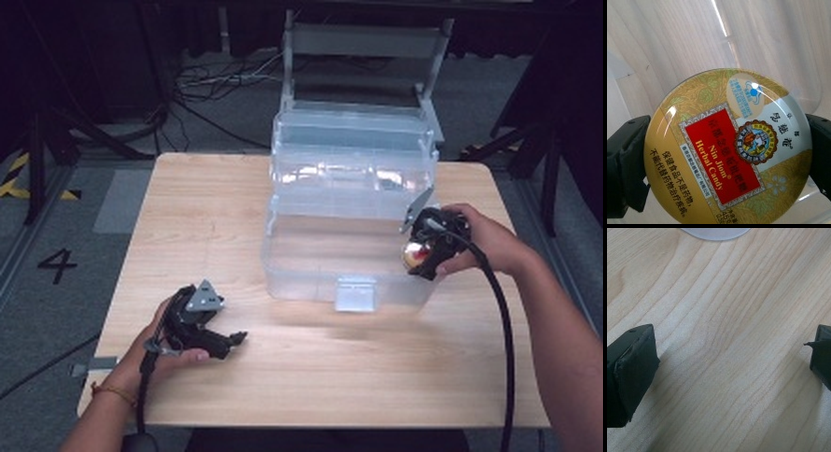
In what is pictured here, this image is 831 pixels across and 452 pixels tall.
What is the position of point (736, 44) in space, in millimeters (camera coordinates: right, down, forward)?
(15, -59, 178)

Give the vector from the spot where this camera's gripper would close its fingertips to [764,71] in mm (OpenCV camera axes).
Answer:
(38, -43, 74)

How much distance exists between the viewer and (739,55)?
17.9cm

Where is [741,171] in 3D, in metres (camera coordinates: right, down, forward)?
(0.009, 0.023, 0.081)

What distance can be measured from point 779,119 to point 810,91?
0.454 feet

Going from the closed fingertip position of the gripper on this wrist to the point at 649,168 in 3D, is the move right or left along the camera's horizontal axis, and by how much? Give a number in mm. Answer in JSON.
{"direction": "left", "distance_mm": 30}

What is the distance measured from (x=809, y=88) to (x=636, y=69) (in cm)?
15.9

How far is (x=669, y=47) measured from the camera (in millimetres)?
165

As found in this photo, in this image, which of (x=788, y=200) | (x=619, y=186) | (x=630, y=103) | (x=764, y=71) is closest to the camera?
(x=619, y=186)

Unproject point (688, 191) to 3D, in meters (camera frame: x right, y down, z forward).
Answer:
(-0.012, 0.031, 0.079)

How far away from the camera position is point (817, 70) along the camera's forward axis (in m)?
0.200

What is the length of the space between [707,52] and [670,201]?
127 mm

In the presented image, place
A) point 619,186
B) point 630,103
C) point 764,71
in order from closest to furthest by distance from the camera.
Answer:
point 619,186 → point 630,103 → point 764,71

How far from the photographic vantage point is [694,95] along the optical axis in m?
0.076

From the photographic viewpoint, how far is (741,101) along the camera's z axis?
7.8 centimetres

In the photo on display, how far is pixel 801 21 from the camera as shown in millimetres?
191

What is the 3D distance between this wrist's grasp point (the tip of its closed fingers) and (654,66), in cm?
8.7

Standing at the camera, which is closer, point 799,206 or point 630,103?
point 630,103

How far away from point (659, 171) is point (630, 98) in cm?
10.3

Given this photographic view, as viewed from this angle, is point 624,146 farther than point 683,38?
No

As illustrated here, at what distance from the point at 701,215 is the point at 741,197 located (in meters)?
0.018

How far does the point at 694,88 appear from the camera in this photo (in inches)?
2.98

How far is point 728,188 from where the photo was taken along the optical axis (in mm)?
81

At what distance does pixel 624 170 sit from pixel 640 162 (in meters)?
0.011

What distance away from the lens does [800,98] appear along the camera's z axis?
199 mm

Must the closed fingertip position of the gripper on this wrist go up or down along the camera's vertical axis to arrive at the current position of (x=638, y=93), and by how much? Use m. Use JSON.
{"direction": "up", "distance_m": 0.021}
